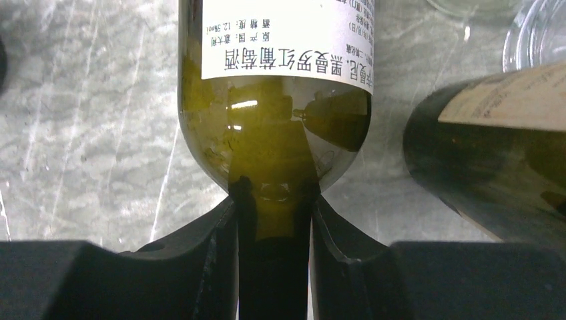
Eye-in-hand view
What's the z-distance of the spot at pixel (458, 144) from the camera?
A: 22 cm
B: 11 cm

B

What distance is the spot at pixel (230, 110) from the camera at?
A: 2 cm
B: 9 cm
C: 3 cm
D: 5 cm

B

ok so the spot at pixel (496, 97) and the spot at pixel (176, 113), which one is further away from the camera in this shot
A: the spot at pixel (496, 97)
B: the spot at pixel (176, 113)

B

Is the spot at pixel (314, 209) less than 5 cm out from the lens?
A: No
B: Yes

A

